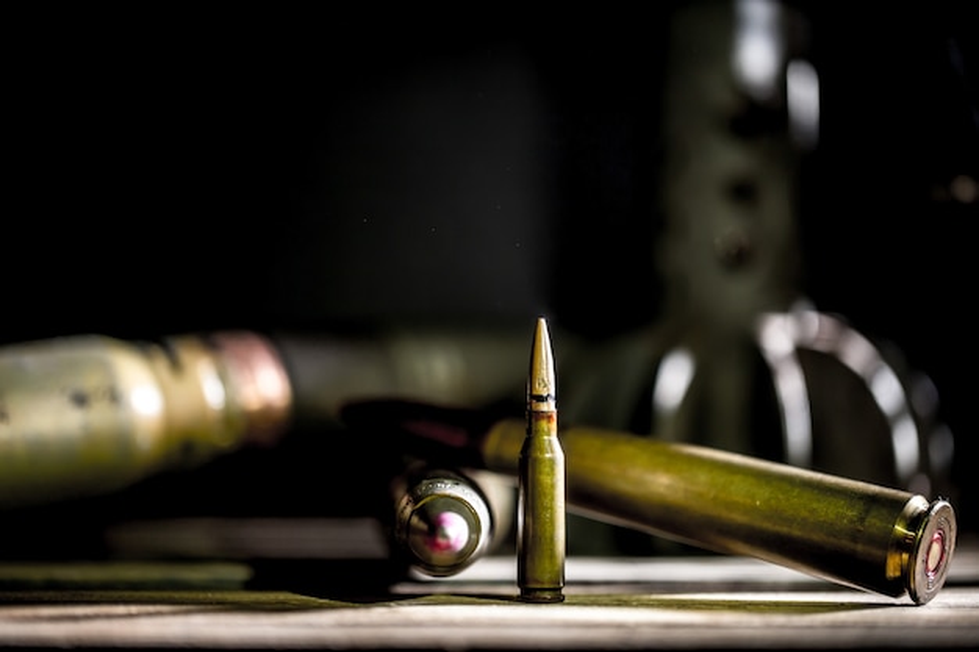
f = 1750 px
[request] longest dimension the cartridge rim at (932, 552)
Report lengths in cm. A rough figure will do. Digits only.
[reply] 2
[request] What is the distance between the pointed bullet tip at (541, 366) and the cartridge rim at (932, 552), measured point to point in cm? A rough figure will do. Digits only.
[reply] 9
